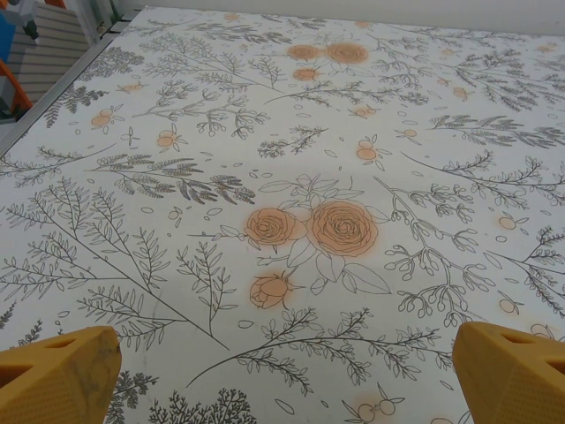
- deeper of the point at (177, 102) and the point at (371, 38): the point at (371, 38)
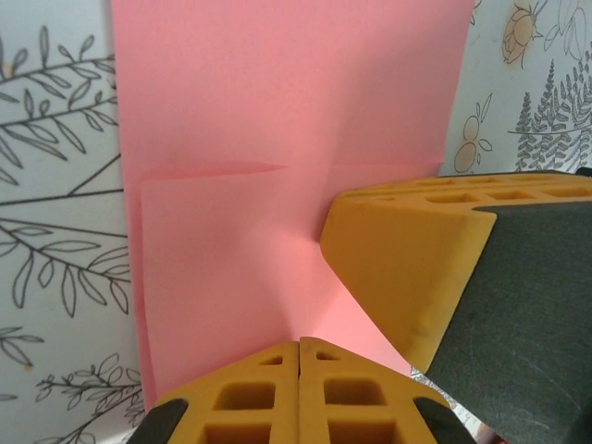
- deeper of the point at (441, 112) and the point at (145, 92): the point at (441, 112)
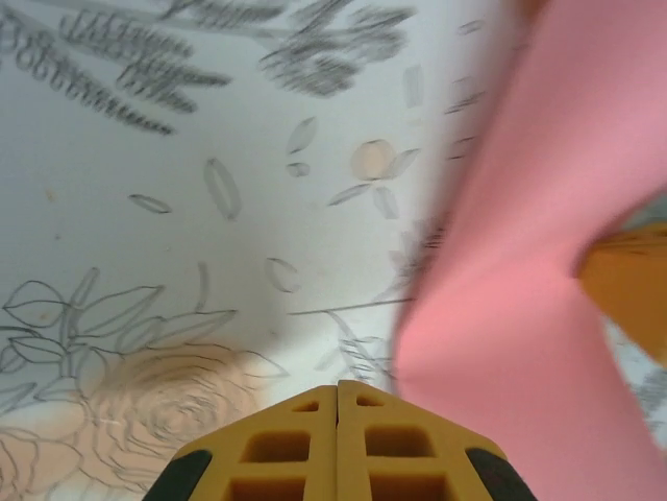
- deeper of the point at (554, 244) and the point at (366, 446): the point at (554, 244)
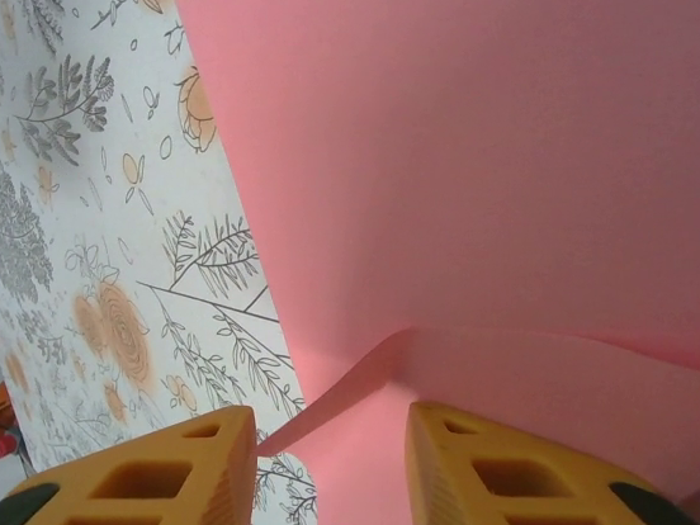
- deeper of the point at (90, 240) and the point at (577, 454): the point at (90, 240)
